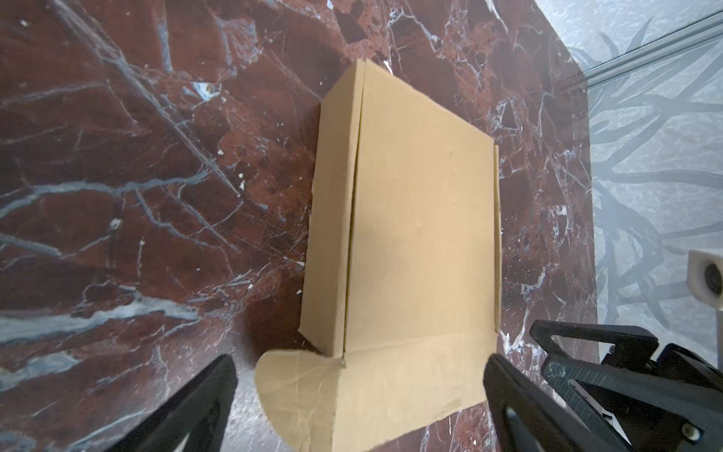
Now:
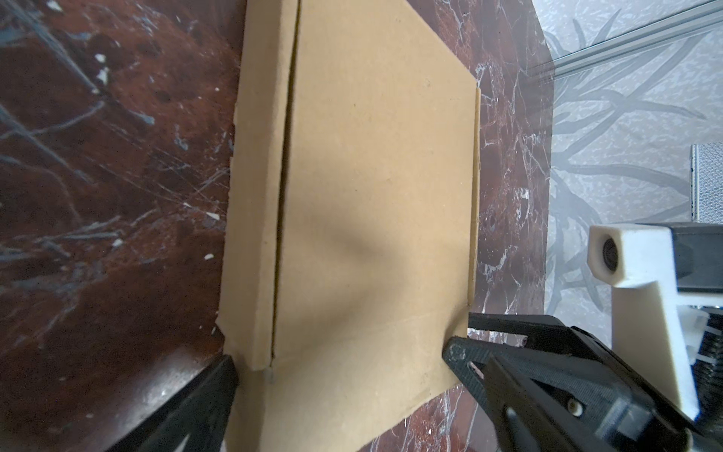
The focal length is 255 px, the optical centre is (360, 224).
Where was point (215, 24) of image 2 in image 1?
[298, 136]
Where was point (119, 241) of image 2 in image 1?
[251, 285]
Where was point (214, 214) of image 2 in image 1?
[301, 262]
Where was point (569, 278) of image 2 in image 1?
[625, 293]
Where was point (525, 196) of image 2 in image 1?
[563, 212]
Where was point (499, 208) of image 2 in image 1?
[533, 229]
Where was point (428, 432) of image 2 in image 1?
[473, 442]
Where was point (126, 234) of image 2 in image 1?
[255, 281]
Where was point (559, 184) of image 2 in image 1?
[603, 195]
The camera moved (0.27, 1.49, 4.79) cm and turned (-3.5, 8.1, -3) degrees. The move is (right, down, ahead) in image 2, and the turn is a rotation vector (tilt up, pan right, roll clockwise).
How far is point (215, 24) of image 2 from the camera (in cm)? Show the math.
Same point in image 1: (298, 136)
Lens distortion: small, but non-square pixels can throw off triangulation
Estimated depth ≈ 11.5 cm
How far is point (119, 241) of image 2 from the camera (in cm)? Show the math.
Same point in image 1: (251, 285)
Lens distortion: small
With the camera's turn undone = (251, 285) rotated by (3.5, -8.1, 3) degrees = (204, 266)
Parallax in x = 204 − 119 = 85 px
Pixels from centre = 204 − 360 = -156 px
Depth = (focal length × move right − pixels from centre × move ahead) / parallax = (255 × 0.27 − (-156) × 4.79) / 85 = (68.85 − (-747.24)) / 85 = 816.09 / 85 = 9.6 cm
